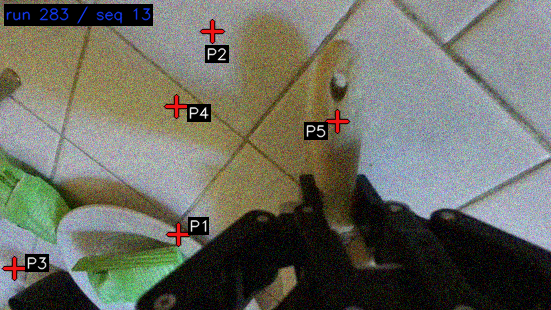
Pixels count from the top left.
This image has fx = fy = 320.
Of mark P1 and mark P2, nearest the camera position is mark P2.
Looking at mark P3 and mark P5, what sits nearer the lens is mark P5.
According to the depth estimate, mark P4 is 19.7 centimetres from the camera.
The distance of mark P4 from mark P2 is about 5.6 centimetres.
